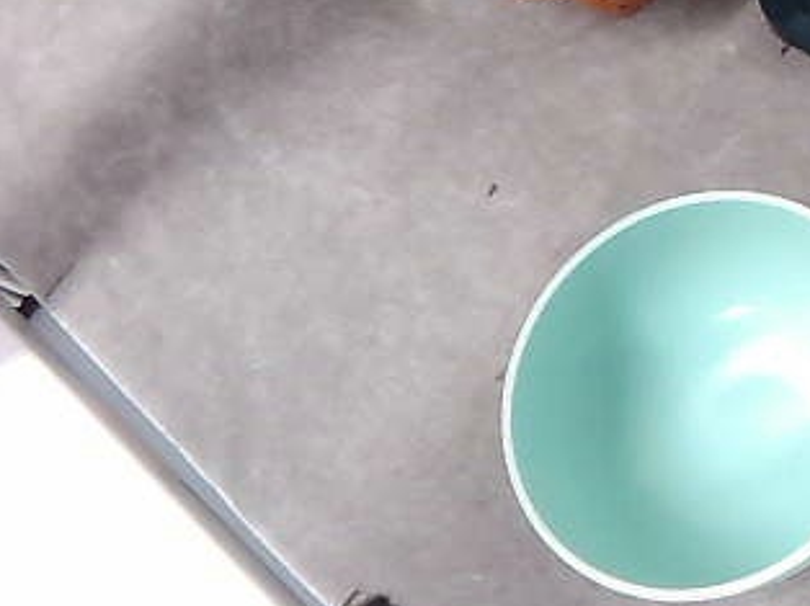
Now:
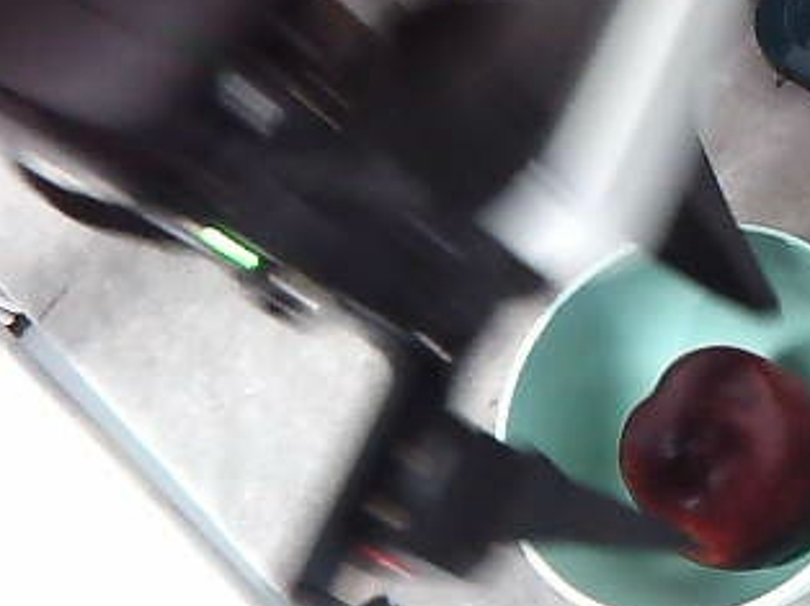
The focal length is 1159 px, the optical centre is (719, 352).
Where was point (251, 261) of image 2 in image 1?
moved
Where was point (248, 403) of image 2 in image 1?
[255, 380]
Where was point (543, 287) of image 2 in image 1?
moved
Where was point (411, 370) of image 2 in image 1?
moved
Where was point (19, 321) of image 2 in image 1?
[28, 303]
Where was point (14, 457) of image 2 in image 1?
[22, 437]
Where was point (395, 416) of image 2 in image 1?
moved
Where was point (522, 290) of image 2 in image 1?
moved
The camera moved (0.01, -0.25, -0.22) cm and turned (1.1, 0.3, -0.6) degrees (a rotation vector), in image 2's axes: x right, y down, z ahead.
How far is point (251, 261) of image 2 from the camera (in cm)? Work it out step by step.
Same point in image 1: it moved, so can't triangulate
Estimated depth ≈ 21.1 cm
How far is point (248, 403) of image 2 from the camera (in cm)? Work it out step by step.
Same point in image 1: (255, 380)
Lens distortion: small
Corrected for the turn = (255, 380) rotated by (-1.1, -0.3, 0.6) degrees = (247, 397)
Parallax in y = 397 - 403 = -6 px, too small to triangulate
Estimated depth ≈ 45.4 cm
